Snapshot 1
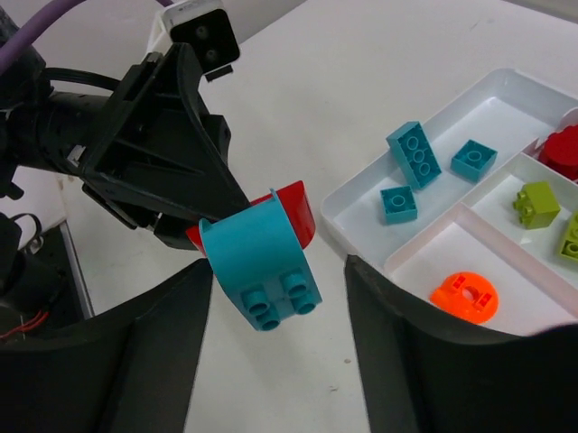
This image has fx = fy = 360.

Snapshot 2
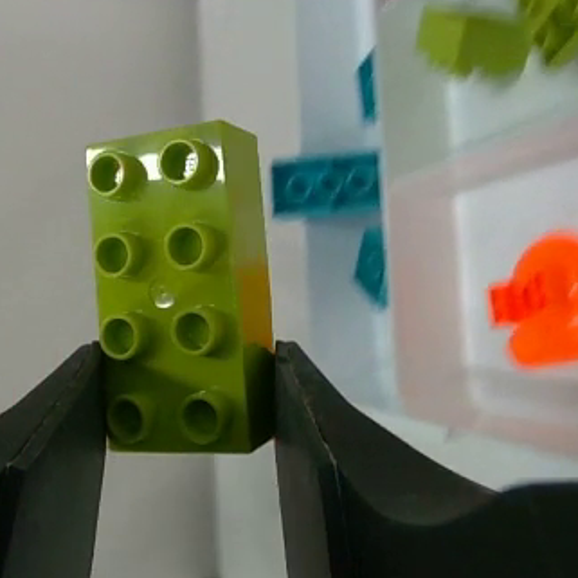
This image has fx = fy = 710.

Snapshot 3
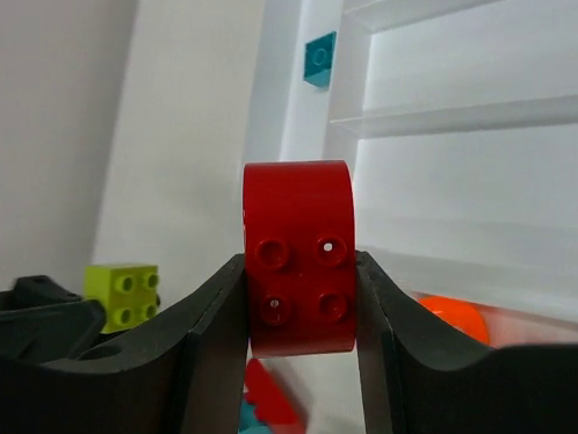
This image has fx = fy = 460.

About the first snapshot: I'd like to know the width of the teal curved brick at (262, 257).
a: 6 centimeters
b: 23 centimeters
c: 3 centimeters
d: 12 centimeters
c
